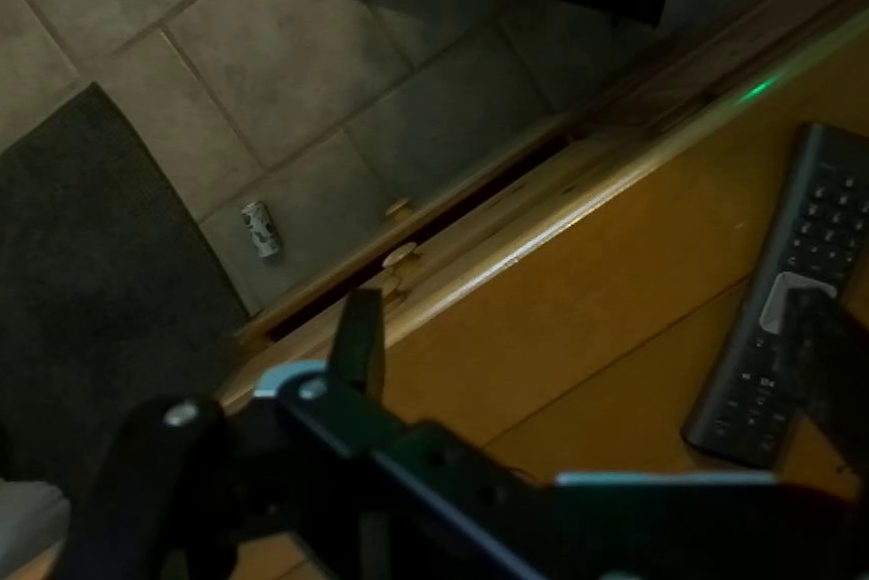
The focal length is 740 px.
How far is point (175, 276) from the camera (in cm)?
127.8
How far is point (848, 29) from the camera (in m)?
0.39
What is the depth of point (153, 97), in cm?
123.3
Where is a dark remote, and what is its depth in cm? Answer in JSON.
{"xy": [841, 163], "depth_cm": 39.0}
